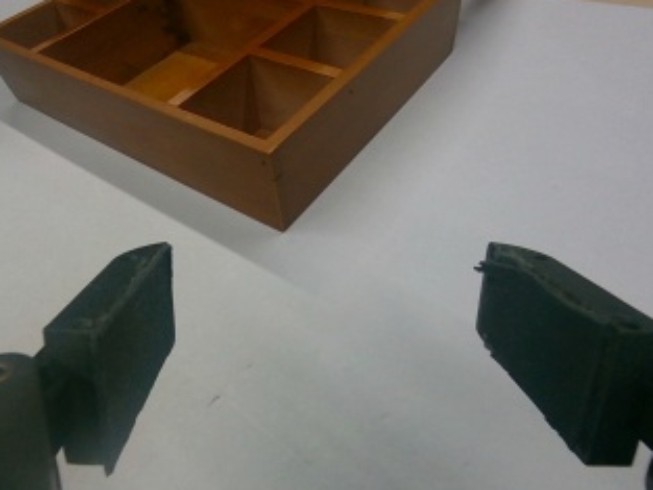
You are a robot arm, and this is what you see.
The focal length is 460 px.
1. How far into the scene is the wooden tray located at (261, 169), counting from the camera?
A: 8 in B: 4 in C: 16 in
A
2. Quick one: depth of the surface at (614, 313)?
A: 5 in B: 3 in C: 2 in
B
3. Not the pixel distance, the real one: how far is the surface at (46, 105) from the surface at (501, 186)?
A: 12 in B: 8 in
A
